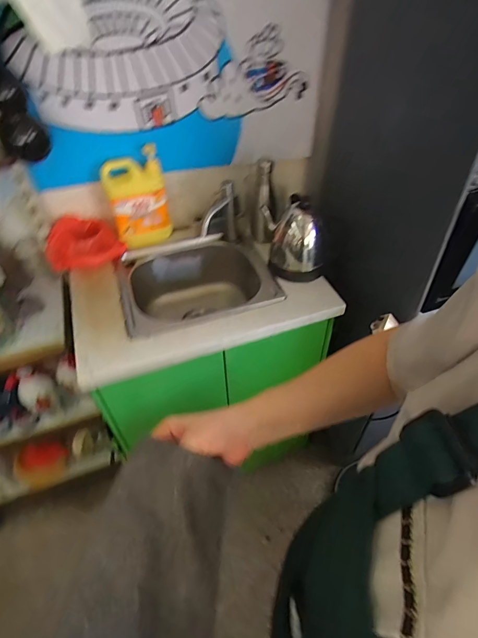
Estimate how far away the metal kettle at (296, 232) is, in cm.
91.4
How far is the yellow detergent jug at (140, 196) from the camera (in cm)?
101.4
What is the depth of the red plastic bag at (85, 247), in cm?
100.8
